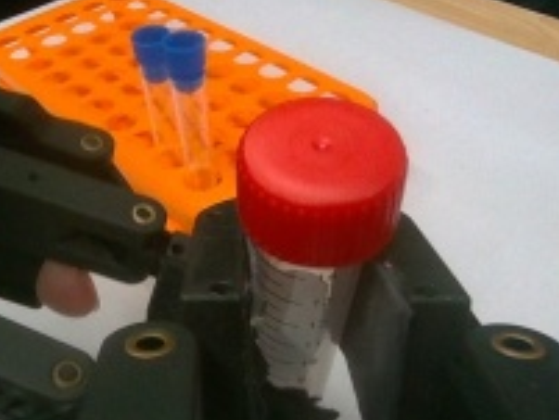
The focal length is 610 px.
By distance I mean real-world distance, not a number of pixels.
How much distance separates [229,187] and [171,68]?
64mm

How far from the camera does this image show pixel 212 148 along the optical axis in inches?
11.44

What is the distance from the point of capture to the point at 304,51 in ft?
1.490

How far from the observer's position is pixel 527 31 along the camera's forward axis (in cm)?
50.0

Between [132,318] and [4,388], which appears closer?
[4,388]

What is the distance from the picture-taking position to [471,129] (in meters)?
0.376

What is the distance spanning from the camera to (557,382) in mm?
64

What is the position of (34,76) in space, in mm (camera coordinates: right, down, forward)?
(-146, -80, 352)

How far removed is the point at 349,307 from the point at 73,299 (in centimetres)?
9.1

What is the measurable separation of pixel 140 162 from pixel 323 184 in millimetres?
234

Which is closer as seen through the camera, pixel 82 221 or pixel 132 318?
pixel 82 221

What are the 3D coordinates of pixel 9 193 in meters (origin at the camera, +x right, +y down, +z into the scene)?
(-0.055, -0.003, 0.120)

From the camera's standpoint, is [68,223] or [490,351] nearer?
[490,351]

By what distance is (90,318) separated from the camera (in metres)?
0.277

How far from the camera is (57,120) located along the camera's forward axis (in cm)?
13.5

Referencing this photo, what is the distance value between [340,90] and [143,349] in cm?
27.5

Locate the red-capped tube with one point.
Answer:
(315, 248)

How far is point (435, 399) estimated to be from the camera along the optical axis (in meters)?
0.077
